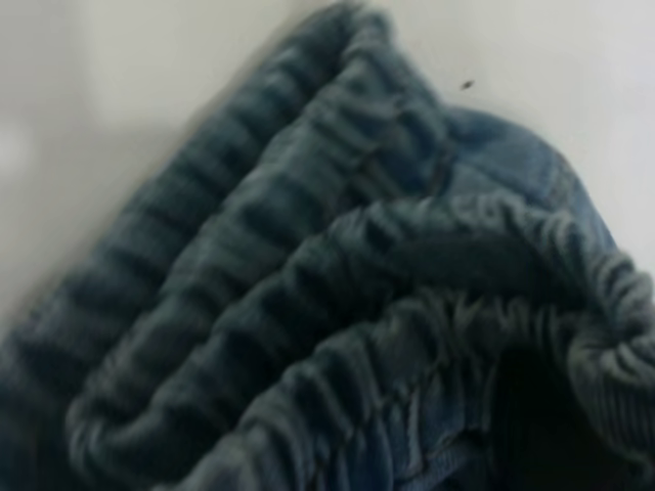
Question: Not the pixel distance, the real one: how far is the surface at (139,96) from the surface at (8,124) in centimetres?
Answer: 3.7

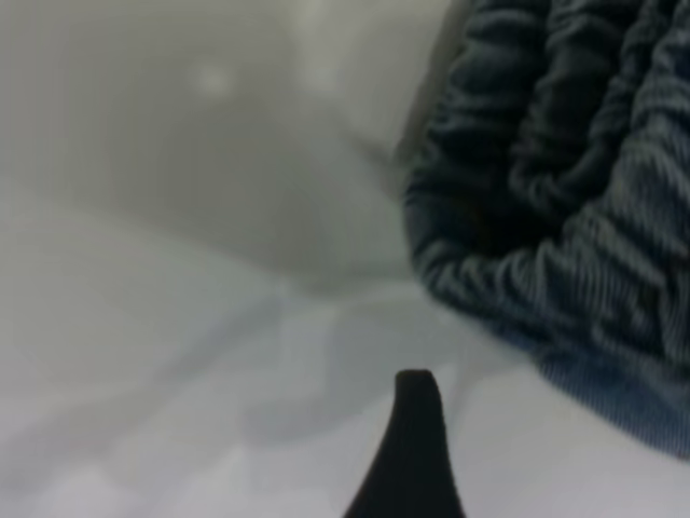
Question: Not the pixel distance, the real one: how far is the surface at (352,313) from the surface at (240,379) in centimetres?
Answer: 4.2

